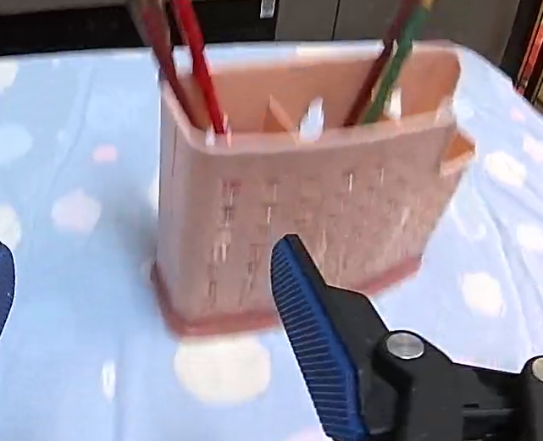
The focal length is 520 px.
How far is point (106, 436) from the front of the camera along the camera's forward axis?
24.8cm

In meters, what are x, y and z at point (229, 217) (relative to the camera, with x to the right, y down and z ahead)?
(-0.019, -0.002, 0.234)

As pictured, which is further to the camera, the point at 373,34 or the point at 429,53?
the point at 373,34

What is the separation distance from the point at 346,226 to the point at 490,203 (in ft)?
0.724

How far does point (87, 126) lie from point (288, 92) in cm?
21.4

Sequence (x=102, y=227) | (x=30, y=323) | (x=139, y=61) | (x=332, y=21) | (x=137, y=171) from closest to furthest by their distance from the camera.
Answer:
(x=30, y=323) → (x=102, y=227) → (x=137, y=171) → (x=139, y=61) → (x=332, y=21)

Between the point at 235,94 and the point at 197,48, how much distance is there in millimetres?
36

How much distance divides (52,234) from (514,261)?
347mm

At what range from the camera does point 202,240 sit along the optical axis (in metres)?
0.244

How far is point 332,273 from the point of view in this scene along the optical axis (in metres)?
0.304

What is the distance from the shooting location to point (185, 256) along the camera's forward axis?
255 millimetres

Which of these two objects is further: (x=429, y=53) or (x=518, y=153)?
(x=518, y=153)

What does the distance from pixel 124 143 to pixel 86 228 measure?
0.311 feet

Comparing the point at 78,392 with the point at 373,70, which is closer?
the point at 78,392

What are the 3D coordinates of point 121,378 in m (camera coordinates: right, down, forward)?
(-0.078, 0.090, 0.273)

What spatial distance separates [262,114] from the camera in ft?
0.896

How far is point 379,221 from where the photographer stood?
0.931ft

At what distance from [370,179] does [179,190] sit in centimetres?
9.1

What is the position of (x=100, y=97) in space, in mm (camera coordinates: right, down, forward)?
(-151, -108, 434)

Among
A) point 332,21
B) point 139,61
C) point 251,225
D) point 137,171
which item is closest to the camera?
point 251,225

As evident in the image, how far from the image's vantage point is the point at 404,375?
0.078 metres

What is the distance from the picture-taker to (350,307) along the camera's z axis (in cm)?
9.5

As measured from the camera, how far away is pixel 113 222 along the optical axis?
0.348 meters
